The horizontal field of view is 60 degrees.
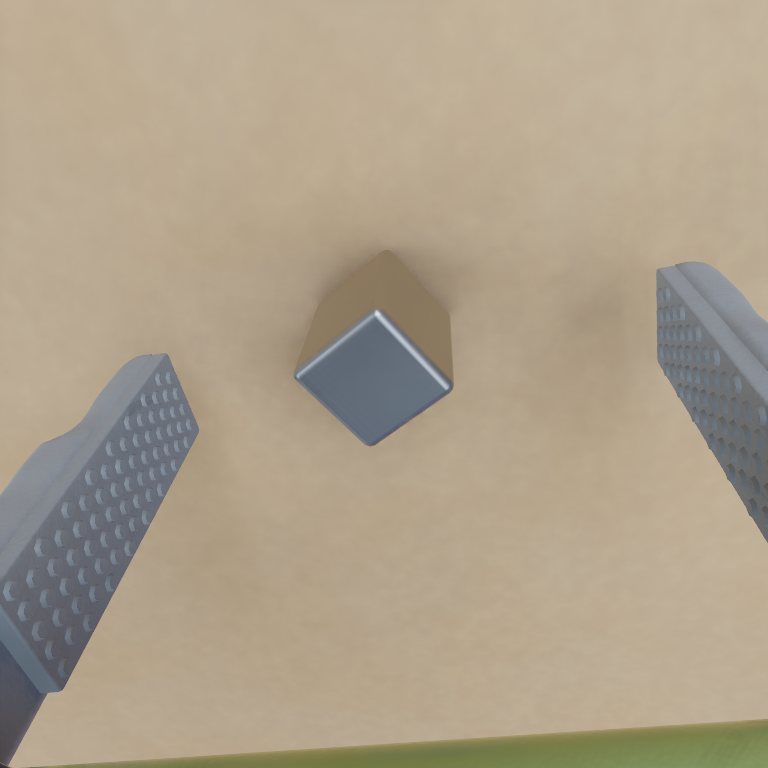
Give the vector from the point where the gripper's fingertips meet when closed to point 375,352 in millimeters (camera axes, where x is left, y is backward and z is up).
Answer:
(7, 18, 0)

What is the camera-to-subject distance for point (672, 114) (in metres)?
0.135

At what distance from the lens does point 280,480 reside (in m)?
0.190

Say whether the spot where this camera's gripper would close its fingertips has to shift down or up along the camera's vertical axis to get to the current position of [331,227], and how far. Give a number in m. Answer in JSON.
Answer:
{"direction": "up", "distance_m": 0.030}

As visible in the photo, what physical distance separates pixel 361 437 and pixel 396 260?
41 millimetres

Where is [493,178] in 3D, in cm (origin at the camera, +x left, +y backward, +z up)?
(-2.4, -14.4, 4.4)

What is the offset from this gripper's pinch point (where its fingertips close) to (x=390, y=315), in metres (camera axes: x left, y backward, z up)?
(0.004, 0.021, 0.007)

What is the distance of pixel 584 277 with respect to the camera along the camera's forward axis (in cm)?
15.4

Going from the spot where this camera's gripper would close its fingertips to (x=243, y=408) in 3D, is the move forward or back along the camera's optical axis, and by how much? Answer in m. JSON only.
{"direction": "forward", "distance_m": 0.033}

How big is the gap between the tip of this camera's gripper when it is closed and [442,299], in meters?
0.021

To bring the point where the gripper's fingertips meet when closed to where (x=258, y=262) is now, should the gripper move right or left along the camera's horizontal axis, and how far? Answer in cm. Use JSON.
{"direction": "left", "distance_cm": 3.5}

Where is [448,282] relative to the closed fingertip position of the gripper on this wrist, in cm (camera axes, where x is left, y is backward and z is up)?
(-1.0, -1.1, 1.8)

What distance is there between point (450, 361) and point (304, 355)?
0.030 m

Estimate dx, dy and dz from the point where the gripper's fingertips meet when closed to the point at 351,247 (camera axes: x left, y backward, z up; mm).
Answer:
(13, -8, 26)

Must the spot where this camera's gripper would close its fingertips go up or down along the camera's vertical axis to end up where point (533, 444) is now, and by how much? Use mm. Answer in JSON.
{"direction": "down", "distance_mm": 22}

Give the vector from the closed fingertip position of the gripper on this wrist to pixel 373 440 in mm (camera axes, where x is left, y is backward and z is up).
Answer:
(7, 8, -18)

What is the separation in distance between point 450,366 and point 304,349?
0.030m

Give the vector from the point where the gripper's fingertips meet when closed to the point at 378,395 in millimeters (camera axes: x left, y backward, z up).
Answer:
(6, 13, -8)

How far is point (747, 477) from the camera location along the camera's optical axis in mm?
100

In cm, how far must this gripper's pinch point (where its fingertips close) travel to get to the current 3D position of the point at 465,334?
2.4
